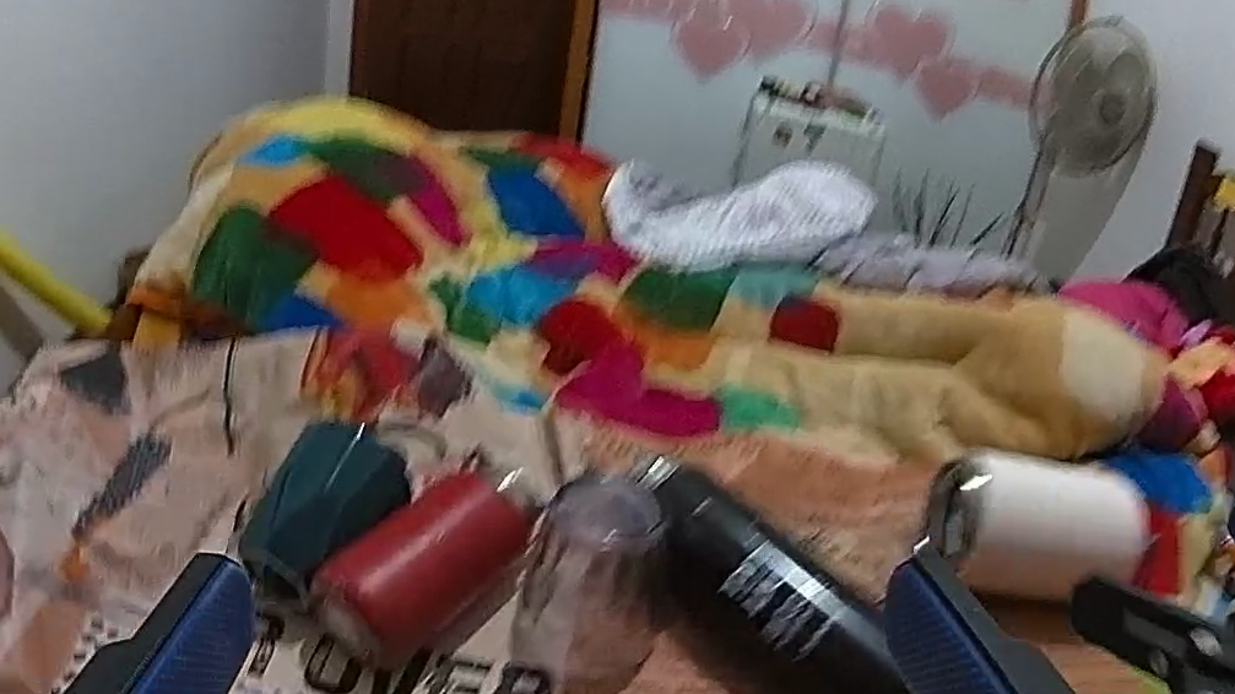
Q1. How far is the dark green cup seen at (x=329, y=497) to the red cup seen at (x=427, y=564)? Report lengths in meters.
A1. ~0.061 m

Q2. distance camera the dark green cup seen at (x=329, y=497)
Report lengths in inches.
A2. ~14.2 in

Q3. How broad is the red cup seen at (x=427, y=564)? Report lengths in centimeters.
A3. ~6.0 cm

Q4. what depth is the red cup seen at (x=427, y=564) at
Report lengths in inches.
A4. ~13.6 in

